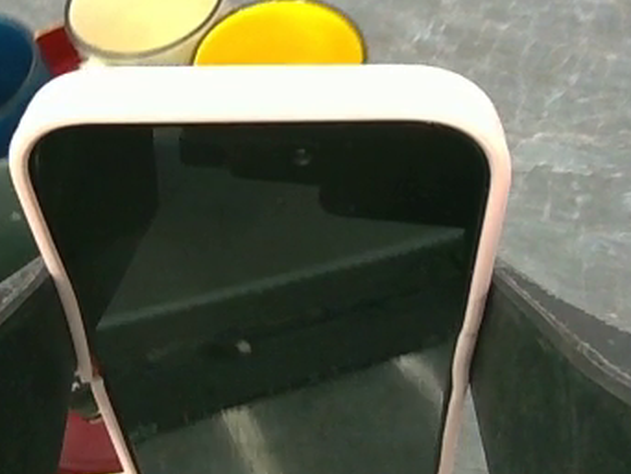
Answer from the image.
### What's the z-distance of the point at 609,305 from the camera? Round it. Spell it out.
thirty-seven centimetres

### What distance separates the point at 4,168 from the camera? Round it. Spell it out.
thirty-three centimetres

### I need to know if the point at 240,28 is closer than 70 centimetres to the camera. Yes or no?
yes

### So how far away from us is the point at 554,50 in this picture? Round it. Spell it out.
forty-five centimetres

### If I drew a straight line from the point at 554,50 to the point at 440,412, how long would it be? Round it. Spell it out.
thirty-six centimetres

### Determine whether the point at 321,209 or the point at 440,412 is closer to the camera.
the point at 321,209

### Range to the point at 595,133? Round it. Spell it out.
forty-two centimetres

